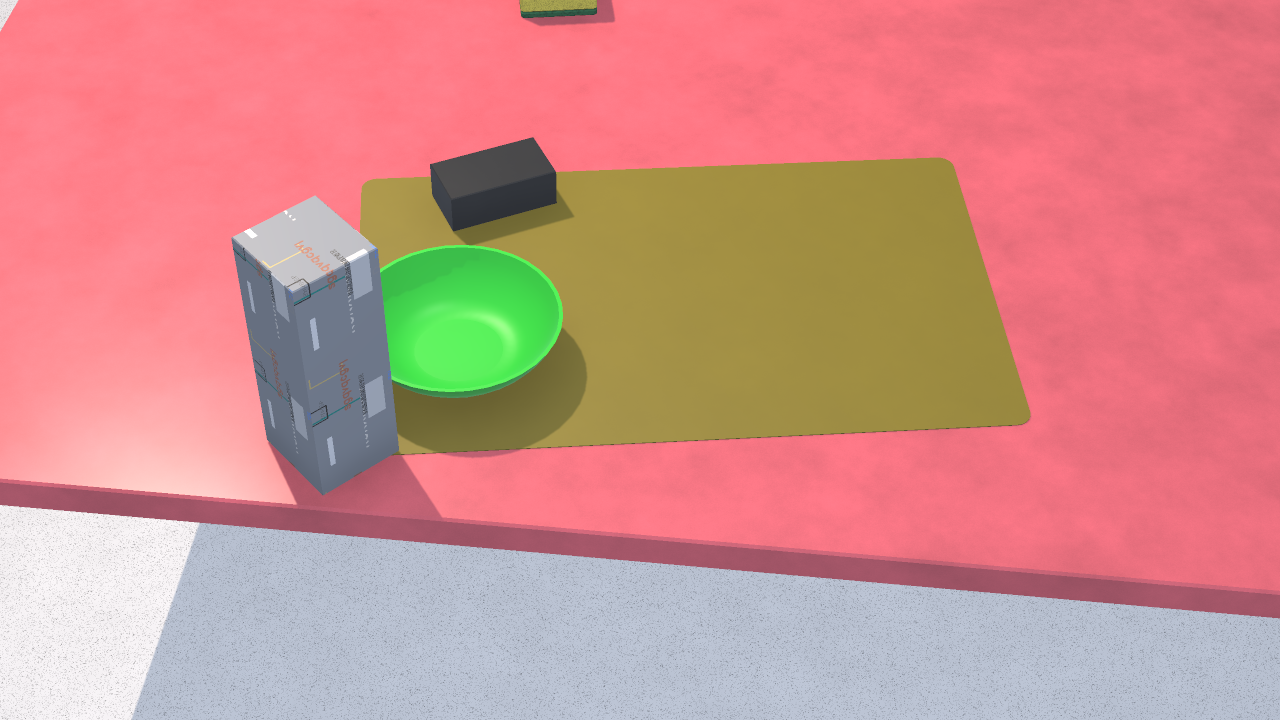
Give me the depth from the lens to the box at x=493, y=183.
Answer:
1.55 m
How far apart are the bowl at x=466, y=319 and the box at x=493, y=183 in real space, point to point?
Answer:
0.13 m
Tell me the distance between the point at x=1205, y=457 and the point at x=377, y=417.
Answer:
0.60 m
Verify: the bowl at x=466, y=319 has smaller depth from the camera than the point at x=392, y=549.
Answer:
Yes
